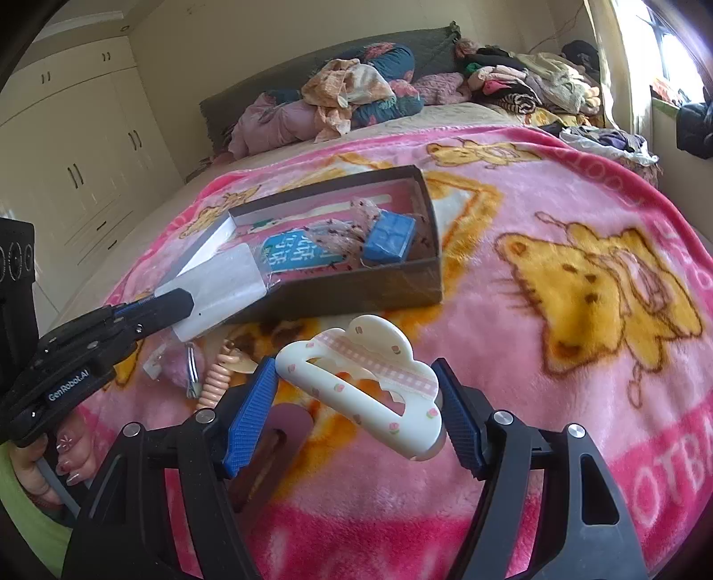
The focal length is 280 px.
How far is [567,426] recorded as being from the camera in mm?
60

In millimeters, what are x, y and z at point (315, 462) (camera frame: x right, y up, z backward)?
(-22, -98, -135)

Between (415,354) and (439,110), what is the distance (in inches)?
51.54

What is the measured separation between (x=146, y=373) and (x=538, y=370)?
0.336m

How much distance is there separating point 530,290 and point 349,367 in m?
0.146

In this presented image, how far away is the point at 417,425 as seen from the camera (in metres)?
0.078

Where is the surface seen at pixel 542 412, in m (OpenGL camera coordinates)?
(0.099, -0.063, -0.109)

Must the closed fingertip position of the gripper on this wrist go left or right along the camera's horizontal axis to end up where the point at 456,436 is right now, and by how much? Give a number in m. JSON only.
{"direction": "right", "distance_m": 0.033}

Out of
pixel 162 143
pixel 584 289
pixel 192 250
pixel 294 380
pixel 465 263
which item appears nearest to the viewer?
pixel 294 380

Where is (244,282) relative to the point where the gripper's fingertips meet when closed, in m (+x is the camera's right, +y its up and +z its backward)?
(-0.071, 0.043, -0.036)

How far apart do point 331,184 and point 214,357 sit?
27.5 cm

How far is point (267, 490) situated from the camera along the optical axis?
0.114m

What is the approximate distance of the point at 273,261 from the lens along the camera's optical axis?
29.1 cm

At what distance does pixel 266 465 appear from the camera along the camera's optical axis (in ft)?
0.410

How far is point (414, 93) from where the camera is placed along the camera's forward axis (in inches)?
37.22

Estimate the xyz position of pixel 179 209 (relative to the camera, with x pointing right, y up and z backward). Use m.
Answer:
(-0.702, 0.336, -0.903)

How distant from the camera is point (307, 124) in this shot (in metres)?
1.078

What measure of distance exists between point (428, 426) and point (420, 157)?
502 mm

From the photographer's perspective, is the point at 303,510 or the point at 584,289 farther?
the point at 584,289

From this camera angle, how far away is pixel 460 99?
1.212 meters

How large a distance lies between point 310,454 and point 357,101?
125.1 cm

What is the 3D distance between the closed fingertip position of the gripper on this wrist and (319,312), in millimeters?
85

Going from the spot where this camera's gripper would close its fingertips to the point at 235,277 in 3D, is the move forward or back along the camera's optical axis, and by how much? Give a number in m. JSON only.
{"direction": "forward", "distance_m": 0.033}

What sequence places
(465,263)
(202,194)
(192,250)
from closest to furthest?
(465,263) → (192,250) → (202,194)

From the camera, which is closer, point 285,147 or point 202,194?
point 202,194

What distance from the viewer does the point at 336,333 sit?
11.7 centimetres
